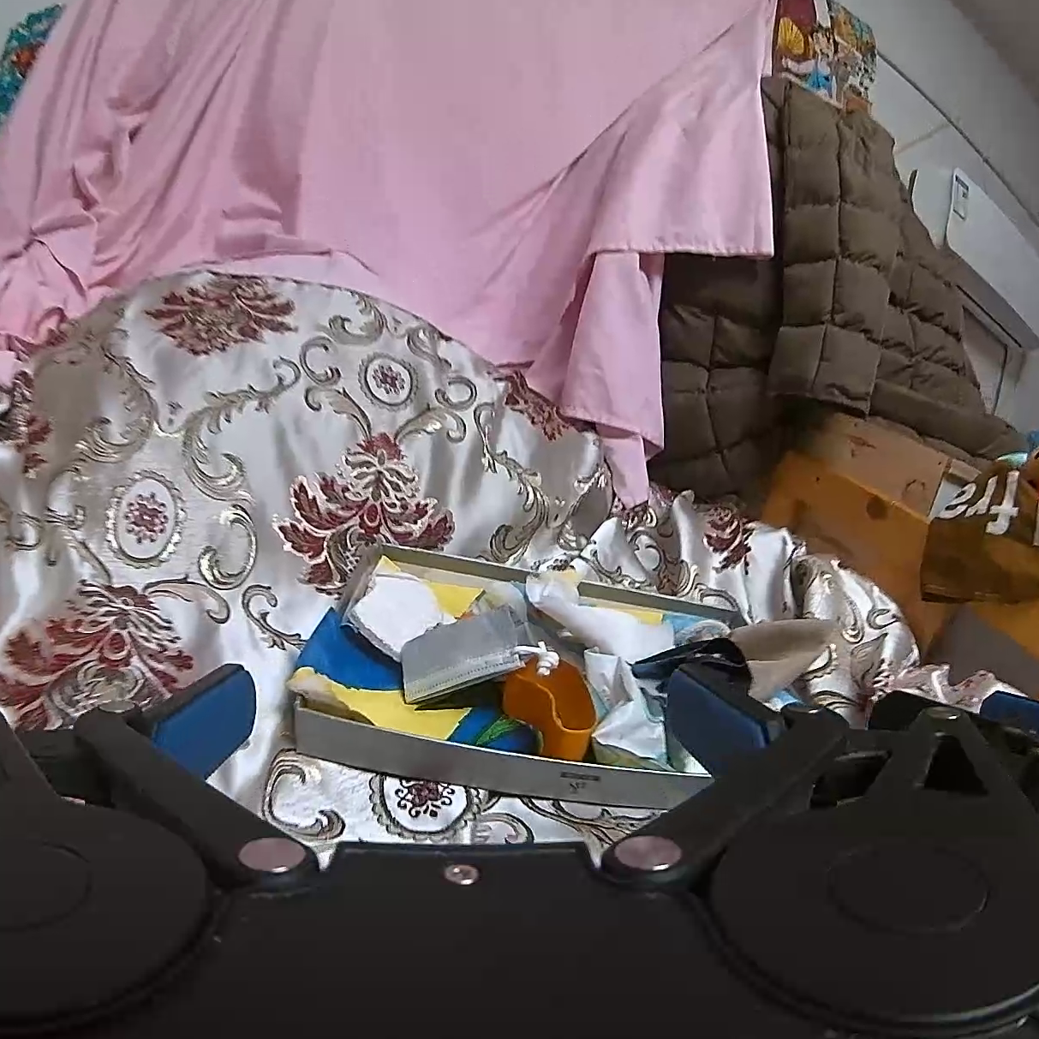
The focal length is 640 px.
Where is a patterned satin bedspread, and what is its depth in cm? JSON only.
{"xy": [111, 482], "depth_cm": 46.5}
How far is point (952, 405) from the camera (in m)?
0.689
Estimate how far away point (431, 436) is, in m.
0.631
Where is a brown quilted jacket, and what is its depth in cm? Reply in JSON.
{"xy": [821, 268], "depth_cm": 66.2}
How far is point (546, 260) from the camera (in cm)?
97.9
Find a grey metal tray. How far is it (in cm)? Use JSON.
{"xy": [496, 769], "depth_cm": 35.0}
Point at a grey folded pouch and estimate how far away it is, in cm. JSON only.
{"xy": [462, 653], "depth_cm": 41.9}
